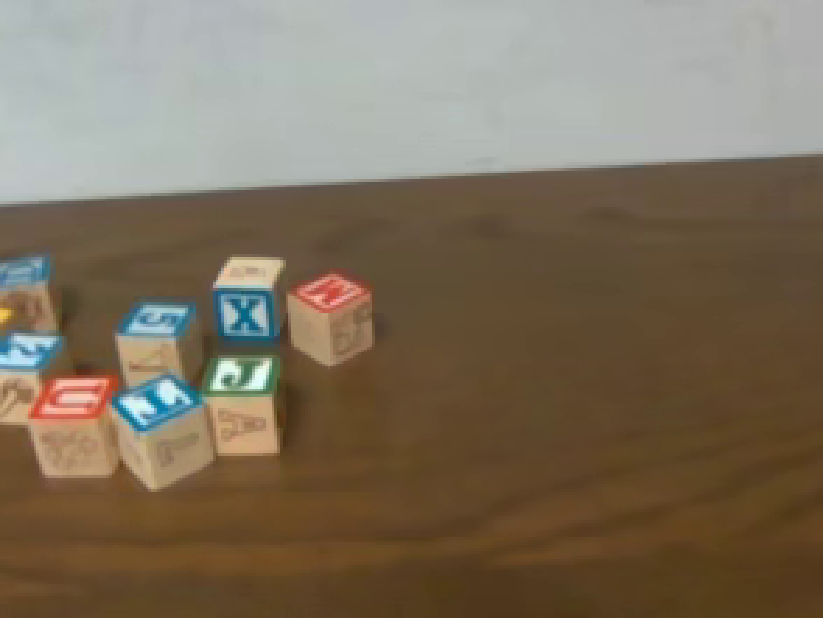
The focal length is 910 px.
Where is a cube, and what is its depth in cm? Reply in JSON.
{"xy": [74, 434], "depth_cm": 36.2}
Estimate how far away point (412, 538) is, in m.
0.333
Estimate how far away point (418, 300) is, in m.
0.480
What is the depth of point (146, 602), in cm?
31.5
